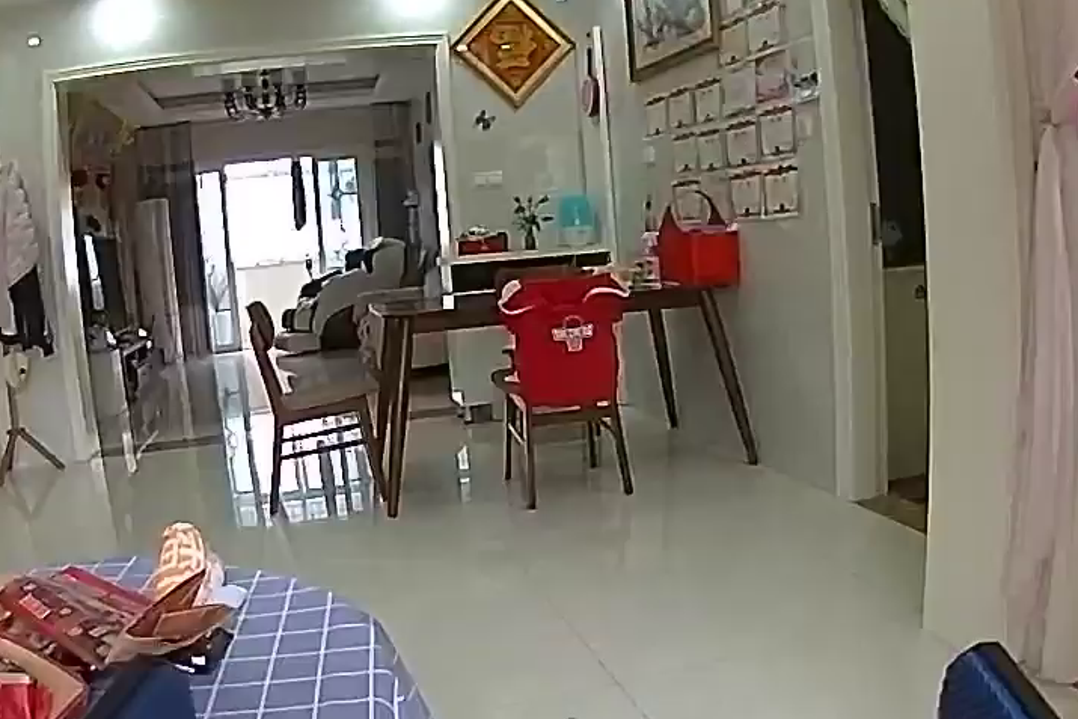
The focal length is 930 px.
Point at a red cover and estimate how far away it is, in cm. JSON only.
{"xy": [566, 318], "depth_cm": 308.6}
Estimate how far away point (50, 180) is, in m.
4.050
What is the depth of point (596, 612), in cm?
227.2
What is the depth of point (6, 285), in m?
3.843
